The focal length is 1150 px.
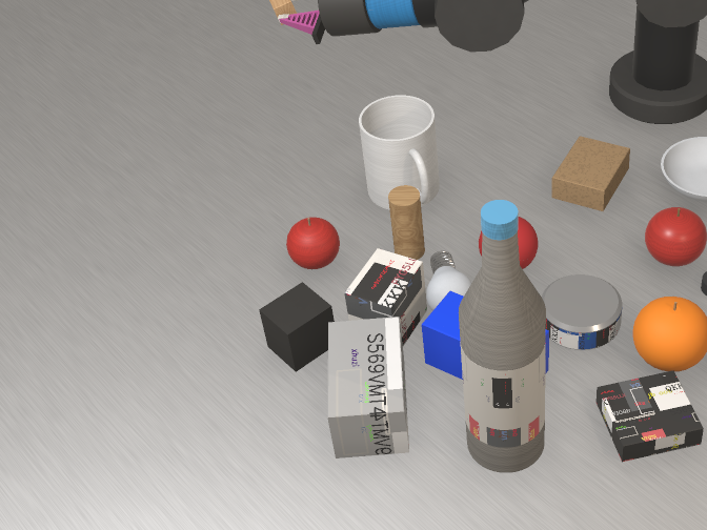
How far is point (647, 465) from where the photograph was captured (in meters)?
1.091

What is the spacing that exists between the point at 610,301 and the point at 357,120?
0.483 metres

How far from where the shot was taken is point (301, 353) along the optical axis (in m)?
1.215

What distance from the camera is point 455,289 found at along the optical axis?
1220mm

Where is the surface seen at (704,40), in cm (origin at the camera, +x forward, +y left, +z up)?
(158.1, -48.5, 31.1)

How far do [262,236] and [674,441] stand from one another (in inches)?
21.65

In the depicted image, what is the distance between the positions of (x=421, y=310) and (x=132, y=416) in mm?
326

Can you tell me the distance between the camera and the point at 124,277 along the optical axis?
136.1cm

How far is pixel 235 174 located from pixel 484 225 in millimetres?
619

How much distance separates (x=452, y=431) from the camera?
1145 mm

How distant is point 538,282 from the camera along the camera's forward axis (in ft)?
4.204

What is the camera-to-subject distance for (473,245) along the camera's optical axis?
4.381ft

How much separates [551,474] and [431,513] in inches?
4.78

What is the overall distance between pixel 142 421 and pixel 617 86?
2.401ft

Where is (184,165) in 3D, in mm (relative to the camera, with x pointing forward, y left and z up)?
(1503, 219, 129)

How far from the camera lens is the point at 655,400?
1113 mm

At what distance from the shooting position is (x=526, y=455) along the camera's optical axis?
1091mm

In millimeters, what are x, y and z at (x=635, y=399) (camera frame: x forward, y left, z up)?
(1116, -275, -131)
